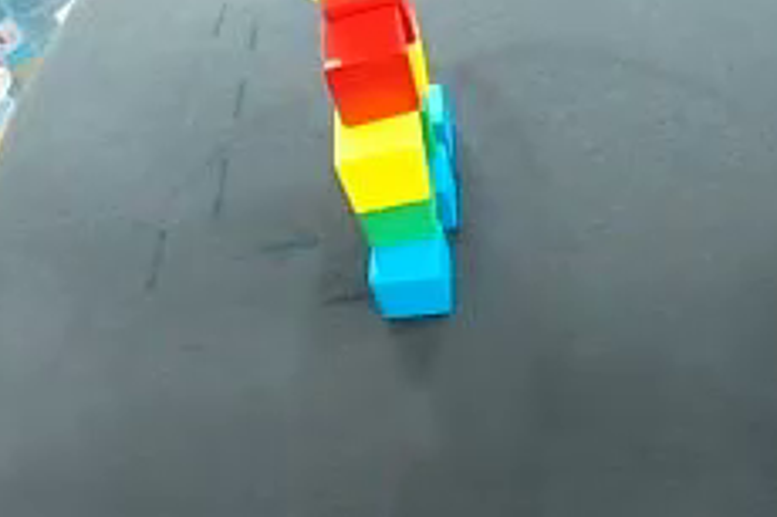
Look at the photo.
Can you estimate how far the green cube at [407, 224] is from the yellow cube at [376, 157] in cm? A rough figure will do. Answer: around 4cm
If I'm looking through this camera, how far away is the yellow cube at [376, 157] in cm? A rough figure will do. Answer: around 25cm
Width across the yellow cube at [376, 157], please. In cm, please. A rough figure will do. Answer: around 3cm
